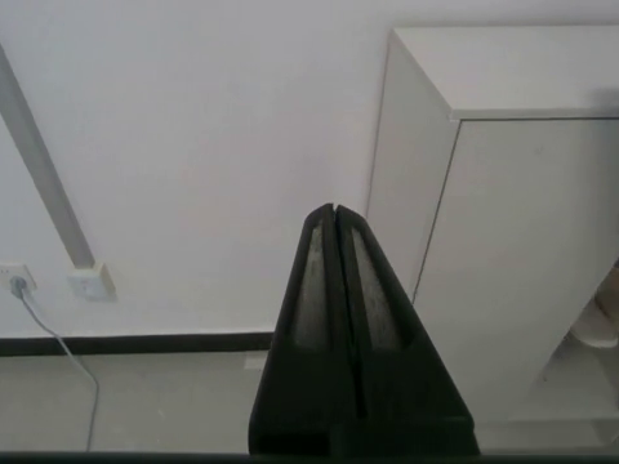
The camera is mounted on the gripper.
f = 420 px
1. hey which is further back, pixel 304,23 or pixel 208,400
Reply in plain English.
Farther: pixel 208,400
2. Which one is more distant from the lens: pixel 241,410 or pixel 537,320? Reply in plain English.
It's pixel 241,410.
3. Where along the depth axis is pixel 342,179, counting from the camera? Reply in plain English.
The camera is 718 mm from pixel 342,179.
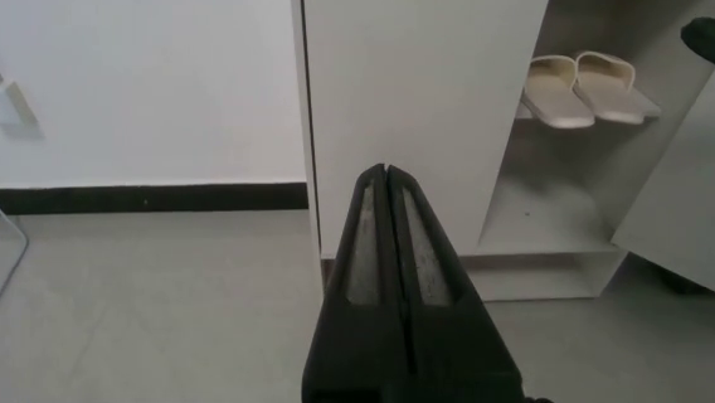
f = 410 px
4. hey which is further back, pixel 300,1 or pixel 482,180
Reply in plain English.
Farther: pixel 482,180
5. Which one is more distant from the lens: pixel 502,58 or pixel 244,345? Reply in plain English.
It's pixel 244,345.
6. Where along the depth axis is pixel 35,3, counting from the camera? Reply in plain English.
The camera is 607 mm from pixel 35,3.
